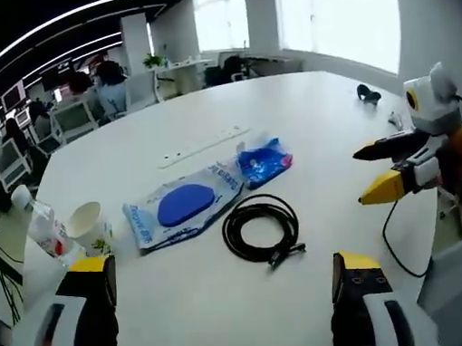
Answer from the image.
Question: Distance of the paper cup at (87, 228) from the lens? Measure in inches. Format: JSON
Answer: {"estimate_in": 8.5}

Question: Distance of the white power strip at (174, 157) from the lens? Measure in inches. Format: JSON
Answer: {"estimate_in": 19.2}

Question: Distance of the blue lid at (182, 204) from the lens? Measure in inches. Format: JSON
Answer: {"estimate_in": 13.1}

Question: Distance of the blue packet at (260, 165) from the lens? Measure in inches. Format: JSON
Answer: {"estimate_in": 15.5}

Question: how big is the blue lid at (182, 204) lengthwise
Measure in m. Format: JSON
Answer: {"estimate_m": 0.111}

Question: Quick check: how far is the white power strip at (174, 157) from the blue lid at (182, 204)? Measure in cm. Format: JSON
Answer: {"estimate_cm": 18.9}

